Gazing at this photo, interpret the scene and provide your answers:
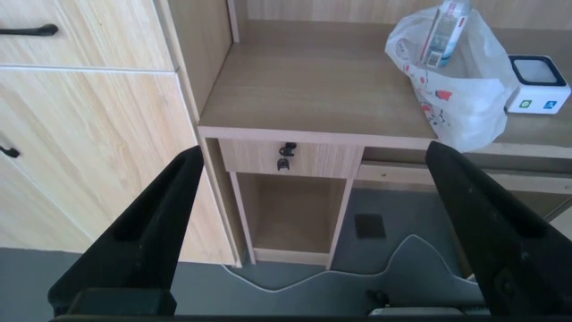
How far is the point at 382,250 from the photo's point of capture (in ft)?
3.356

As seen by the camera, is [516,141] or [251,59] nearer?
[516,141]

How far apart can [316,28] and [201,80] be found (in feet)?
1.244

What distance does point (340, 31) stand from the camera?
73.9cm

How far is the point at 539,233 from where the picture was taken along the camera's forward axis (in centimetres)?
8.2

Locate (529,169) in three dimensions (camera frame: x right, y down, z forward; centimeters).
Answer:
(48.9, 0.4, 58.8)

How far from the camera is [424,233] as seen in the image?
106.0 centimetres

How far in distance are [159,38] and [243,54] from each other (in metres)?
0.293

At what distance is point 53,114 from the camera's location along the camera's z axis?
0.506 meters

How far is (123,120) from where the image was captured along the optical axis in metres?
0.506

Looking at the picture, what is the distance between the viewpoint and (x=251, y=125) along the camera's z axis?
1.689 ft

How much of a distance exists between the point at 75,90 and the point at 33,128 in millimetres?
152

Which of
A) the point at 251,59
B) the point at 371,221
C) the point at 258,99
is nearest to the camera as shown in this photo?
the point at 258,99

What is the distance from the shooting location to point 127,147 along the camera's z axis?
0.554m

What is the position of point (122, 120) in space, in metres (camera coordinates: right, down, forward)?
(-0.280, -0.081, 0.506)

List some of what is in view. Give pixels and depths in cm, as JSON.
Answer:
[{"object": "key", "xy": [286, 152], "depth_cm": 54.7}]

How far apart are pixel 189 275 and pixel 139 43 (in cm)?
79.1

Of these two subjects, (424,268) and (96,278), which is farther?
(424,268)
